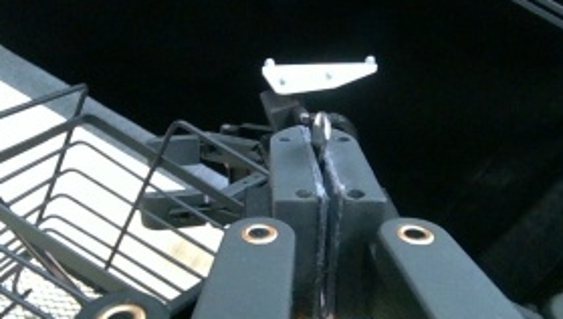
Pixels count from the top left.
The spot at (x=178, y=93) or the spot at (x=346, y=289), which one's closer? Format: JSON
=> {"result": "spot at (x=346, y=289)"}
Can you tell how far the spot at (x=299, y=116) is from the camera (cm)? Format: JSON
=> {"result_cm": 29}
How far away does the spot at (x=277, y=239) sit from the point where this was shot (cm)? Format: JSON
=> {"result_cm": 7}
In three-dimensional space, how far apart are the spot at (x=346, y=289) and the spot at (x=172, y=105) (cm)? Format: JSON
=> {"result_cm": 135}
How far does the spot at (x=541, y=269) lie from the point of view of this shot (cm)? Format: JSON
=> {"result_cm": 129}
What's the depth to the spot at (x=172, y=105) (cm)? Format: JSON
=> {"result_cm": 137}
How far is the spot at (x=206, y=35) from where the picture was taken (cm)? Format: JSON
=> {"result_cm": 124}
